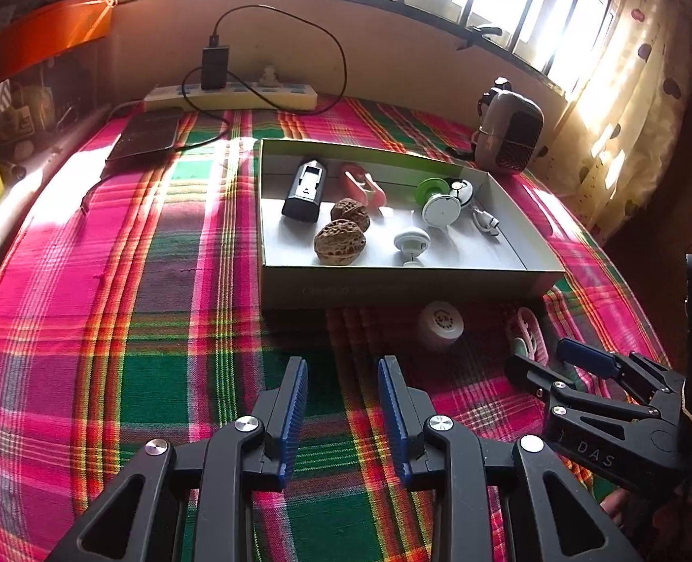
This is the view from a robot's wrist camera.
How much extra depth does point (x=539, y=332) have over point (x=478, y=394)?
Approx. 2.8 cm
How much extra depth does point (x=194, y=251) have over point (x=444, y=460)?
Approx. 11.4 cm
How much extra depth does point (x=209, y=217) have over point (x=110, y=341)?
Approx. 7.9 cm
